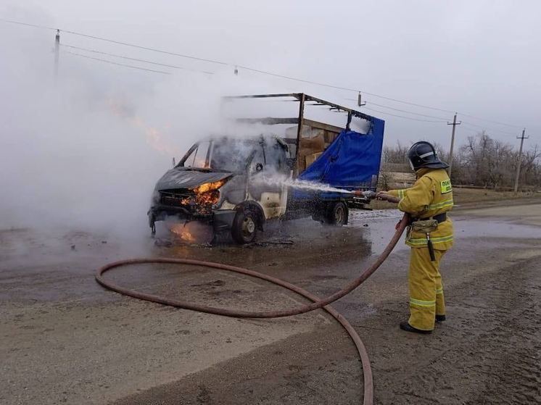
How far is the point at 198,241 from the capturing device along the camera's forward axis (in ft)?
27.0

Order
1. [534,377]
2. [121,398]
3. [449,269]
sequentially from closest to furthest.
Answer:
[121,398]
[534,377]
[449,269]

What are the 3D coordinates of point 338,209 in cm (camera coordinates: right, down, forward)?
(183, 18, 1157)

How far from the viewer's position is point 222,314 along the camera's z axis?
438 cm

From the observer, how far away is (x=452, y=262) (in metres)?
7.81

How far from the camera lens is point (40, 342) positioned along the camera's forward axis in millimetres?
3592

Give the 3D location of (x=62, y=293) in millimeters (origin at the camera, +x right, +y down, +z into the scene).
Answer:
(-2362, 1035, 4859)

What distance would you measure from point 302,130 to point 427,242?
607cm

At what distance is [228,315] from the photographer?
4352 millimetres

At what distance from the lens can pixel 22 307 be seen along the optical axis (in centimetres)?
437

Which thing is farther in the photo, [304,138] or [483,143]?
[483,143]

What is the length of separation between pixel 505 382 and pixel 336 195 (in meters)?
8.08

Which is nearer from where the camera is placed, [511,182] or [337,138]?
[337,138]

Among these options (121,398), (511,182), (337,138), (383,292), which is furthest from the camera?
(511,182)

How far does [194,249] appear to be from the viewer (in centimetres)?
766

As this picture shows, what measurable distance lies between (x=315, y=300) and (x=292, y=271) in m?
1.60

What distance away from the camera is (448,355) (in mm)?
3842

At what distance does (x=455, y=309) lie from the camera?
514 cm

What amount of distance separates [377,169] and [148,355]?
10.4 m

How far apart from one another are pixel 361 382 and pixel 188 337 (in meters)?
1.57

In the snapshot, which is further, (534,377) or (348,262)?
(348,262)

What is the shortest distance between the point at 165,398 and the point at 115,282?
2774mm

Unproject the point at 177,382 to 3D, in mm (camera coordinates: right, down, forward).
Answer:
(-673, 1299, 3098)
